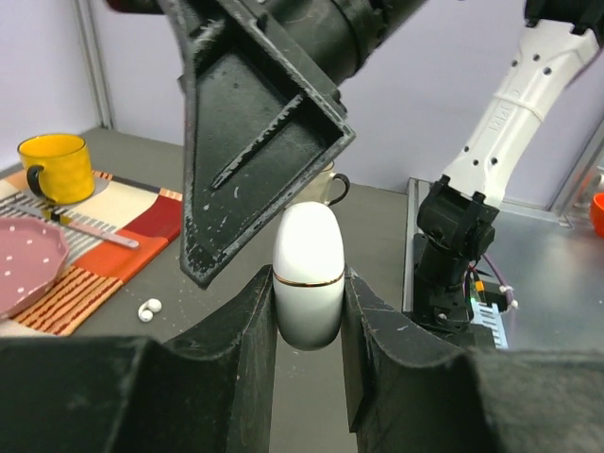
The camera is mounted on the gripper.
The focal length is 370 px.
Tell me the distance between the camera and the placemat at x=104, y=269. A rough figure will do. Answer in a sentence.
The camera is 47cm from the placemat at x=104, y=269.
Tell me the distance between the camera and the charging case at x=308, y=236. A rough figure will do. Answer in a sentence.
The camera is 11cm from the charging case at x=308, y=236.
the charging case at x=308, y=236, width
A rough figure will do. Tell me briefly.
Just about 2cm.
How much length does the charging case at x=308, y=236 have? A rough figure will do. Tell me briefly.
Estimated 5cm.
